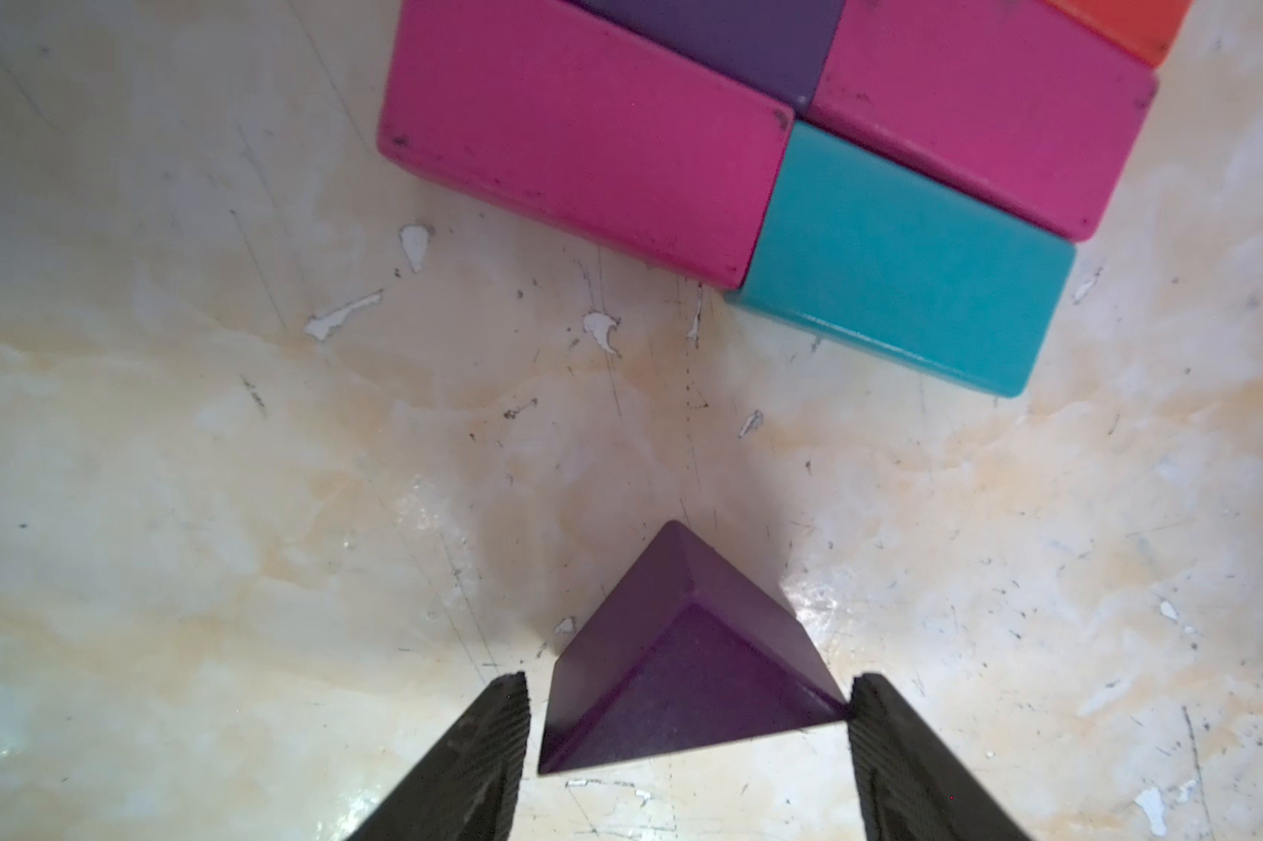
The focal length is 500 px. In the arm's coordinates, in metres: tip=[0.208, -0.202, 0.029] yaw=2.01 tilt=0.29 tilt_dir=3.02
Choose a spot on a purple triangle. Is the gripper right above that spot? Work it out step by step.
Purple triangle: at (681, 667)
Spot straight below the gripper: (682, 707)
Offset right in the picture ≈ -0.002 m
Offset up in the picture ≈ 0.014 m
Picture right, in the arm's axes = (cos(yaw), sin(yaw)) = (cos(2.01), sin(2.01)) = (-0.425, 0.905)
Picture up, in the arm's axes = (-sin(yaw), cos(yaw)) = (-0.905, -0.425)
Move = offset right * picture right + offset up * picture up = -0.002 * (-0.425, 0.905) + 0.014 * (-0.905, -0.425) = (-0.012, -0.008) m
Goal = tip + move = (0.208, -0.202) + (-0.012, -0.008) = (0.196, -0.210) m
Distance to move = sqrt((-0.012)^2 + (-0.008)^2) = 0.014 m
Lined up (within 0.02 m)? 0.014 < 0.02, so yes
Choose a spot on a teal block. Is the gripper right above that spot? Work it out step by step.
Teal block: at (903, 285)
Spot straight below the gripper: (682, 707)
Offset right in the picture ≈ 0.041 m
Offset up in the picture ≈ 0.073 m
Picture right, in the arm's axes = (cos(yaw), sin(yaw)) = (cos(2.01), sin(2.01)) = (-0.425, 0.905)
Picture up, in the arm's axes = (-sin(yaw), cos(yaw)) = (-0.905, -0.425)
Move = offset right * picture right + offset up * picture up = 0.041 * (-0.425, 0.905) + 0.073 * (-0.905, -0.425) = (-0.083, 0.006) m
Goal = tip + move = (0.208, -0.202) + (-0.083, 0.006) = (0.125, -0.196) m
Distance to move = sqrt((-0.083)^2 + 0.006^2) = 0.083 m
Lined up (within 0.02 m)? 0.083 >= 0.02, so no
